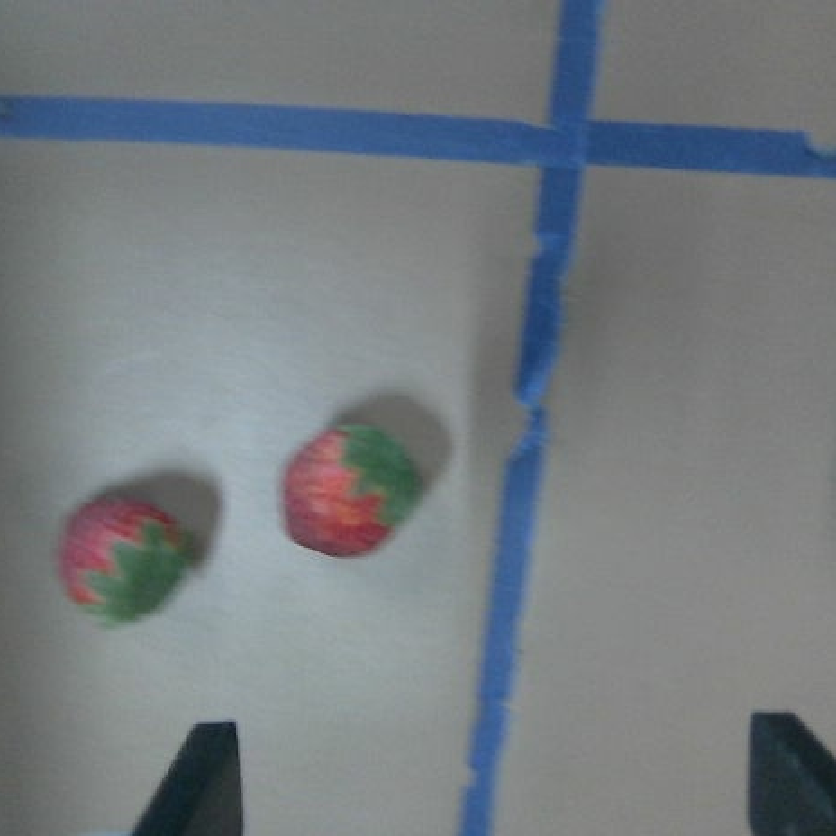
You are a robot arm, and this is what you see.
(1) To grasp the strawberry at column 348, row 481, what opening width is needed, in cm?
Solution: 3.3 cm
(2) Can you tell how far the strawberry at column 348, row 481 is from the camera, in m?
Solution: 0.190 m
